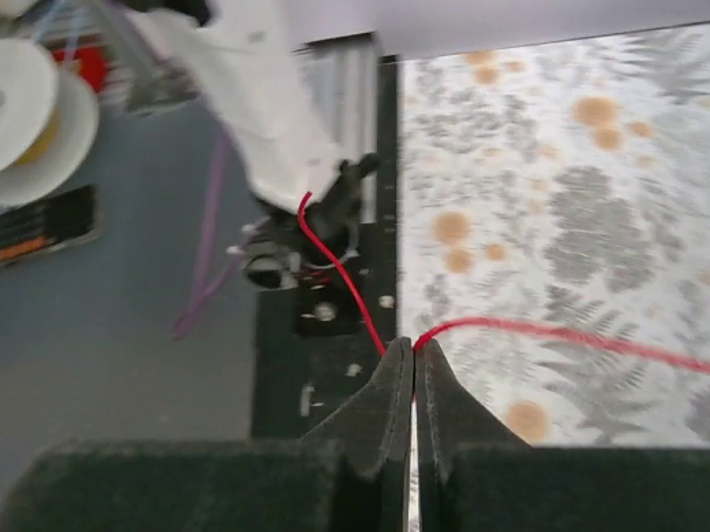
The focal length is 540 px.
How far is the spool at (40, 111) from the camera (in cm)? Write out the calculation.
Actual size ≈ 18.2 cm
Edge pixels: (40, 47), (40, 196)
Size in pixels = 196 - 47 = 149 px
Distance = focal length * actual size / size in pixels = 540 * 18.2 / 149 = 66.0 cm
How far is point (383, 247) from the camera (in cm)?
58.1
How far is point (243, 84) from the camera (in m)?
0.331
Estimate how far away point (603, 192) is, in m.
0.568
